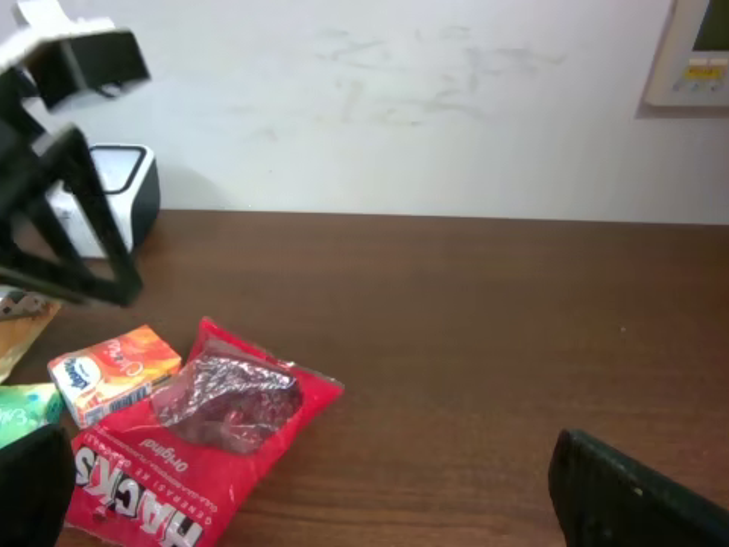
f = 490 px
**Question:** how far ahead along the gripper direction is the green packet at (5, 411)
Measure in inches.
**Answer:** ~6.2 in

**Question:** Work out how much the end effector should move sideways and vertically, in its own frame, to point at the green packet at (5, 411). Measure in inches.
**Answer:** Left by 7.2 in, down by 4.9 in

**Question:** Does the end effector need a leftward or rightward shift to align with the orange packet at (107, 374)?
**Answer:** Left

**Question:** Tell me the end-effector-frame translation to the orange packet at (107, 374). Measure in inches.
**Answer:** Left by 5.3 in, down by 4.9 in, forward by 7.5 in

